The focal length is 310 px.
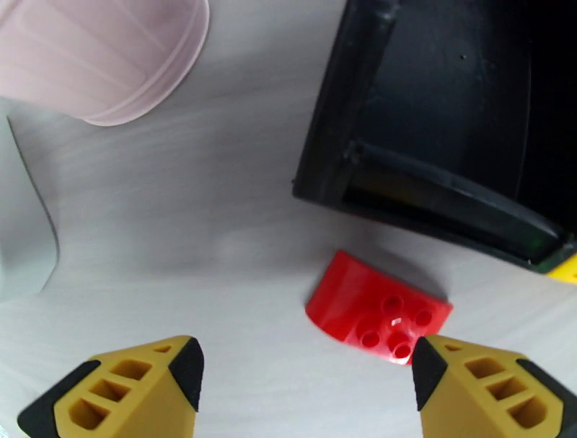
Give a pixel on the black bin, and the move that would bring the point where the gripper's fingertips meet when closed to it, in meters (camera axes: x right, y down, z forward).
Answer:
(448,108), offset (0.065, -0.095, 0.027)

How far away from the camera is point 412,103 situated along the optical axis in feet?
0.382

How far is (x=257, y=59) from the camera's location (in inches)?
4.67

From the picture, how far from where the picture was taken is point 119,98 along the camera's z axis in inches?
3.88

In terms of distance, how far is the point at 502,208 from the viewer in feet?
0.263

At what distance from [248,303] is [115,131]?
0.101 m

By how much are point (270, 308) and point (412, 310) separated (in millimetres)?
59

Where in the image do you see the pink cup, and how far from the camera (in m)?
(108, 51), 0.069 m

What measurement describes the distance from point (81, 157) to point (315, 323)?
5.32 inches

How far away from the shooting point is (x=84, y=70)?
67mm

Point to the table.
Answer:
[180,216]

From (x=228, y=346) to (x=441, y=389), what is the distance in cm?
9.5

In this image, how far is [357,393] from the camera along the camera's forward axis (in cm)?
13.2

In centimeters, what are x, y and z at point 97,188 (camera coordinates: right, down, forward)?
(-9.6, -1.2, 12.0)

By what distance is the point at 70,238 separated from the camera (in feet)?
0.399

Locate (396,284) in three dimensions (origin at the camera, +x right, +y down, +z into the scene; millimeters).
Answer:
(37, 27, 108)

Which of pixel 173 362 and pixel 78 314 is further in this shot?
pixel 78 314

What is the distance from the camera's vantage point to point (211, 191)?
122 mm

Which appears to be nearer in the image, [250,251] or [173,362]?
[173,362]
